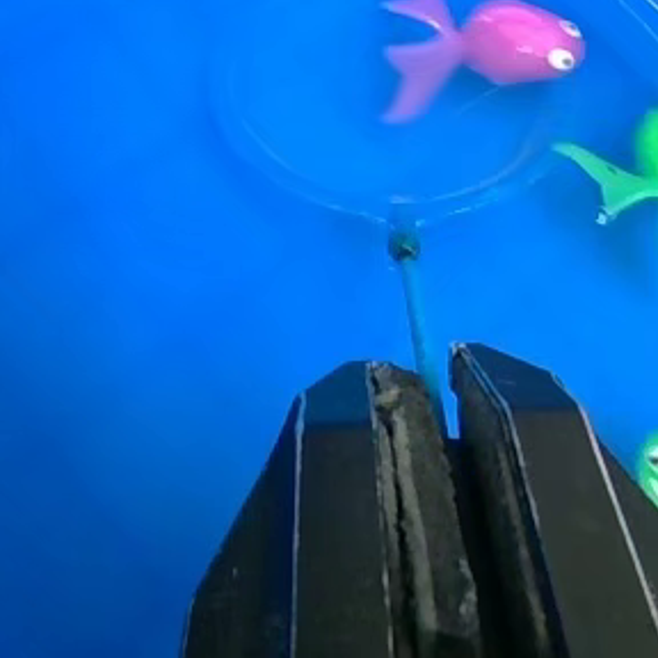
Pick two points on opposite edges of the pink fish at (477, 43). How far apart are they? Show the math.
Actual size ~ 3.2 cm
Opposite edges: (418, 42), (582, 45)
Apparent size = sqrt((582 - 418)**2 + (45 - 42)**2) = 164 px
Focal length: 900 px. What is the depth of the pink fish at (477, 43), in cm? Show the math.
Depth = focal length * actual size / apparent size = 900 * 3.2 / 164 = 17.6 cm
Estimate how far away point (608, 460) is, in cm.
7.0
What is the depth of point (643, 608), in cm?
6.0
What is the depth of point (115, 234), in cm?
15.6
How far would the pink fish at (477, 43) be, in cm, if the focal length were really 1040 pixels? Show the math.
Depth = focal length * actual size / apparent size = 1040 * 3.2 / 164 = 20.3 cm
